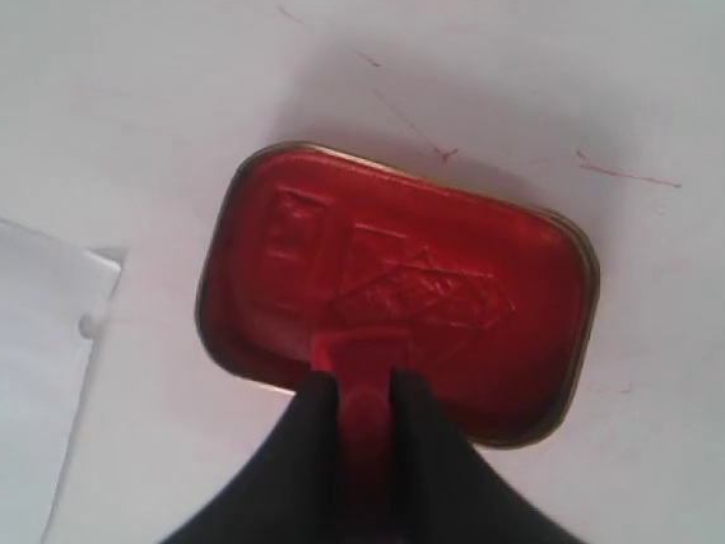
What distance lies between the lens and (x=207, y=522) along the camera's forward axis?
0.234ft

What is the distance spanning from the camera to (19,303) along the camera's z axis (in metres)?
0.24

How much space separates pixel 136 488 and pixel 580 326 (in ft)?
0.56

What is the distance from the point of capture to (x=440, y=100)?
24.1 centimetres

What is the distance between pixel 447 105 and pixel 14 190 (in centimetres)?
17.0

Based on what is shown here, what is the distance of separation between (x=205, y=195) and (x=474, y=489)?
0.606 feet

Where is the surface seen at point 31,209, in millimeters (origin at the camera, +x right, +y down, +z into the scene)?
(-127, -24, 240)

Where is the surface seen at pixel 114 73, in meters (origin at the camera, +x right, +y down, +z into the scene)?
(-0.097, -0.077, 0.242)

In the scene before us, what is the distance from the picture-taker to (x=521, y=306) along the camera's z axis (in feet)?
0.74

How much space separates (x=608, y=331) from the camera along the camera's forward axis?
23.7cm

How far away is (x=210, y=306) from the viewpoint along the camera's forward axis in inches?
8.55

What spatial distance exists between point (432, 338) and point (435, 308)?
0.01 metres

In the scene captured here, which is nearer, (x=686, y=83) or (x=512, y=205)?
(x=512, y=205)

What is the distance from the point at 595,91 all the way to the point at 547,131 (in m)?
0.03

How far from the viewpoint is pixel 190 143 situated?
240 millimetres

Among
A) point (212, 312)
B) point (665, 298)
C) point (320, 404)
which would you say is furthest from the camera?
point (665, 298)

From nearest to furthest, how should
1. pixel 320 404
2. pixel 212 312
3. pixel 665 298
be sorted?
pixel 320 404 < pixel 212 312 < pixel 665 298

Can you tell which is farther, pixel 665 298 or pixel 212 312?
pixel 665 298

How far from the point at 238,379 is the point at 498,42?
0.533 ft

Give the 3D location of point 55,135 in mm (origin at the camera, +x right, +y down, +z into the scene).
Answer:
(-119, -53, 241)

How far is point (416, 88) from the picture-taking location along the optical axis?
0.790 ft

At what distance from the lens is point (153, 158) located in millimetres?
240

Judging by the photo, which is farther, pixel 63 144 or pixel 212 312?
pixel 63 144
